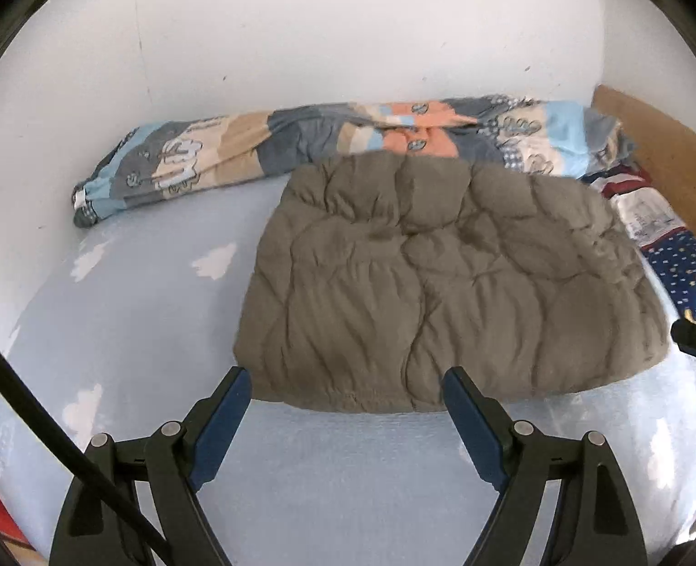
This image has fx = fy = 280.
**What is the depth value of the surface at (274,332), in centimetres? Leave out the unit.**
19.4

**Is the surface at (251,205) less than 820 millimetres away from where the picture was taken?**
Yes

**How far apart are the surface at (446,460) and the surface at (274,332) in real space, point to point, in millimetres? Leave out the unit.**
170

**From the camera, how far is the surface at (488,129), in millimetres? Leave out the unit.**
577

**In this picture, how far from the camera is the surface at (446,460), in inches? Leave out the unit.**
7.2

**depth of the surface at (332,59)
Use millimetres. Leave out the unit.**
750

